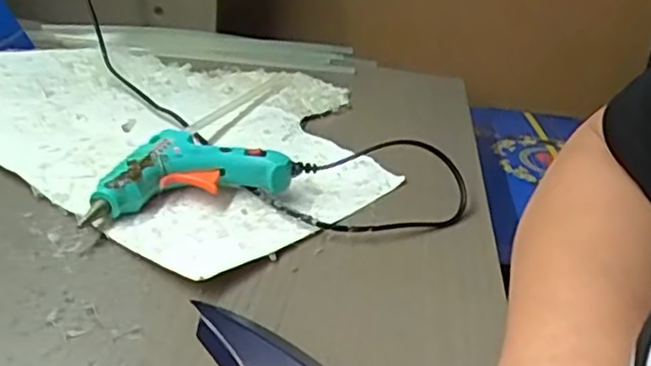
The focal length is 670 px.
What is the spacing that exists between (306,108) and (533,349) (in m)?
0.415

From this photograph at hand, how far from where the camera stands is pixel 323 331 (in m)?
0.348

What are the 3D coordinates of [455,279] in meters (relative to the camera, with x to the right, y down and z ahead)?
(0.079, 0.059, 0.404)

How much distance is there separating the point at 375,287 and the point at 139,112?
29.9 centimetres

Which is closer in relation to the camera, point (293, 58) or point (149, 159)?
point (149, 159)

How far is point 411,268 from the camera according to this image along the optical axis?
0.416 m

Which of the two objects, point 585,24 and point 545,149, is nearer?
point 545,149

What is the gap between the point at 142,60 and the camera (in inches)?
27.67

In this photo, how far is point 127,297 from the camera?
0.357 metres

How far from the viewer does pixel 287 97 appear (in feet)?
2.132

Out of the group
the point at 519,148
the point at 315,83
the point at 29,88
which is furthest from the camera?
the point at 519,148

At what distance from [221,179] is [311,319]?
0.453ft

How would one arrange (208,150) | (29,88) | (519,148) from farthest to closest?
(519,148) → (29,88) → (208,150)

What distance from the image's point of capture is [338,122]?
65.2 cm

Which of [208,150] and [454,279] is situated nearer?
[454,279]

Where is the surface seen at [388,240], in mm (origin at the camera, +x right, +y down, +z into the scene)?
(41, 38, 439)

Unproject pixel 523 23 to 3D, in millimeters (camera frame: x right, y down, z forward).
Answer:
(305, -246, 1026)

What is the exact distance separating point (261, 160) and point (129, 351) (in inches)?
6.78

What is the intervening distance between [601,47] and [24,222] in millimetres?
931

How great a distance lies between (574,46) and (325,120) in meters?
0.581

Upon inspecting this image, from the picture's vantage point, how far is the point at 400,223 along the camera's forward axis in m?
0.447

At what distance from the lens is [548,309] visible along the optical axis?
10.36 inches

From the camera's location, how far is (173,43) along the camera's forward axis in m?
0.764
